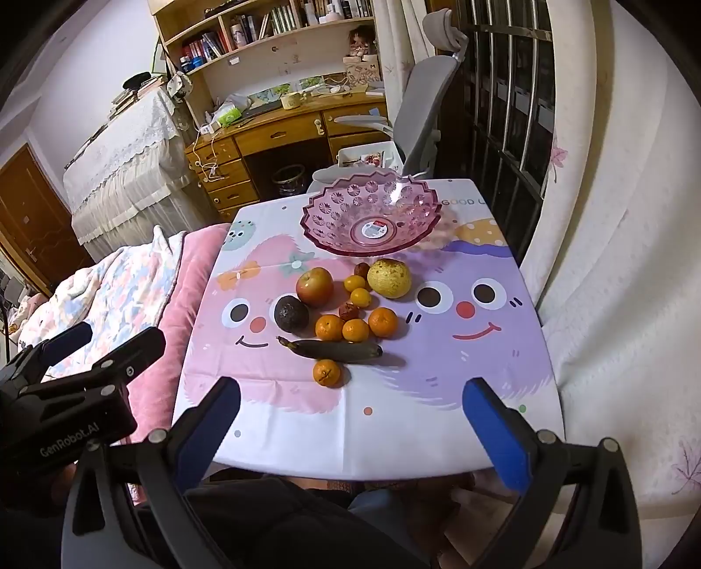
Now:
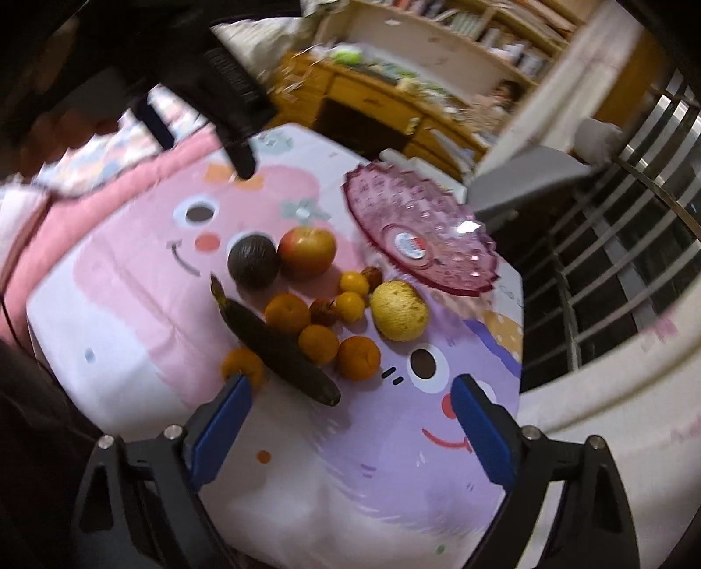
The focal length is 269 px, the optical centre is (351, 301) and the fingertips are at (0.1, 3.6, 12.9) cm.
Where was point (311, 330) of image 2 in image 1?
[346, 326]
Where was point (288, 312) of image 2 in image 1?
[328, 326]
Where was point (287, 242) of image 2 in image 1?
[300, 290]
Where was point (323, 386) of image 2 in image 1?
[368, 349]
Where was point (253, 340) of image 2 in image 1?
[321, 353]
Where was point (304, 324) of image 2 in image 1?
[341, 325]
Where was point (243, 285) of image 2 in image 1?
[295, 330]
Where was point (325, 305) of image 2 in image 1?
[345, 307]
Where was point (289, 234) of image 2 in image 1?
[298, 284]
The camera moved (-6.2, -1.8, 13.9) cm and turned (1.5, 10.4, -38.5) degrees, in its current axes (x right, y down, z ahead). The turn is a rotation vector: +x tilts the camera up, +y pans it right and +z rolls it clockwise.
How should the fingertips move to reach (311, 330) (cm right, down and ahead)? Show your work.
Same point in image 1: (346, 326)
Lens distortion: small
With the camera's turn undone = (346, 326) rotated by (-1.5, -10.4, 38.5) degrees = (283, 308)
Shift in x = 283 - 311 = -28 px
Pixels from centre = 283 - 351 = -68 px
Depth = (focal length * move right - pixels from centre * move ahead) / shift = (269 * (-6.2) - (-68) * 13.9) / (-28) = (-1667.8 - (-945.2)) / (-28) = -722.6 / (-28) = 25.8 cm
Right of the camera = (x - centre x) * depth / focal length = (311 - 351) * 25.8 / 269 = -3.8 cm
Down from the camera = (y - centre y) * depth / focal length = (330 - 301) * 25.8 / 269 = 2.8 cm
Offset = (right, down, depth) - fingertips = (-3.8, 2.8, 25.8) - (0.1, 3.6, 12.9) = (-3.9, -0.8, 12.9) cm
Is that point where the fingertips would close? no
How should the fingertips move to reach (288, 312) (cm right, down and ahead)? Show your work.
Same point in image 1: (328, 326)
Lens distortion: small
With the camera's turn undone = (328, 326) rotated by (-1.5, -10.4, 38.5) degrees = (268, 297)
Shift in x = 268 - 288 = -20 px
Pixels from centre = 268 - 351 = -83 px
Depth = (focal length * move right - pixels from centre * move ahead) / shift = (269 * (-6.2) - (-83) * 13.9) / (-20) = (-1667.8 - (-1153.7)) / (-20) = -514.1 / (-20) = 25.7 cm
Right of the camera ≈ -6.2 cm
Down from the camera ≈ 1.0 cm
Offset = (right, down, depth) - fingertips = (-6.2, 1.0, 25.7) - (0.1, 3.6, 12.9) = (-6.3, -2.6, 12.8) cm
Is that point where the fingertips would close? no
